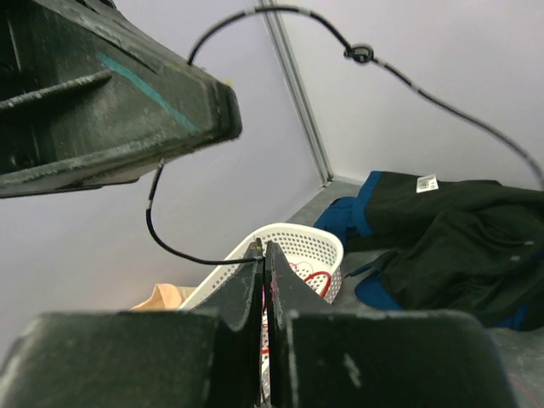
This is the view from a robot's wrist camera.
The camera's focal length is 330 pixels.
Relative to the camera, is the spot at pixel column 521, row 289 nearer than the spot at pixel column 159, row 137? (Y/N) Answer: N.
camera to the spot at pixel column 331, row 258 distance pls
Measure in centimetres. Answer: 64.8 cm.
Which is nearest the camera out of the spot at pixel column 116, row 376 and the spot at pixel column 225, row 244? Answer: The spot at pixel column 116, row 376.
